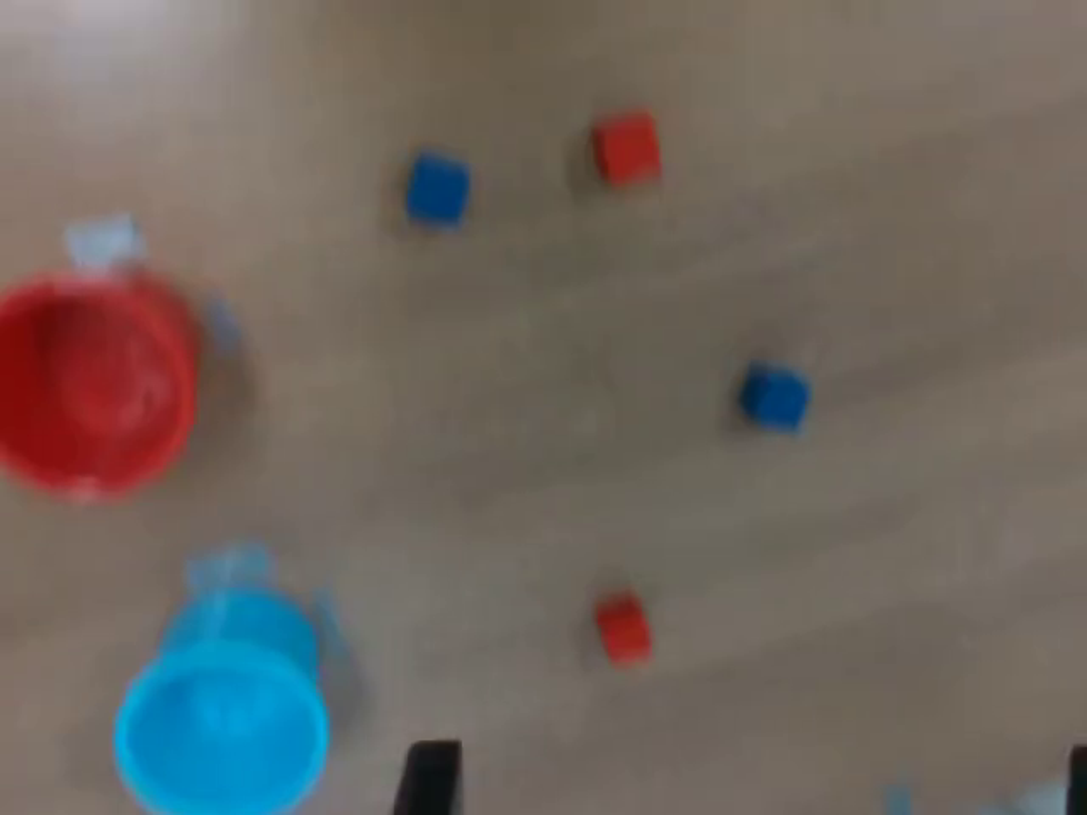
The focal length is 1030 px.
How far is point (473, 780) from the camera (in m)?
0.635
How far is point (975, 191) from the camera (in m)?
0.561
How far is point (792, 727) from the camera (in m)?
0.662
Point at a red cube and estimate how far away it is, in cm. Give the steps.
Position in the image: (624, 140)
Edge pixels: (621, 116), (632, 181)
Size in pixels = √((632 - 621)² + (181 - 116)²) = 66 px
True size ≈ 3.2 cm
Distance = focal length · true size / size in pixels = 1030 · 3.2 / 66 = 49.9 cm
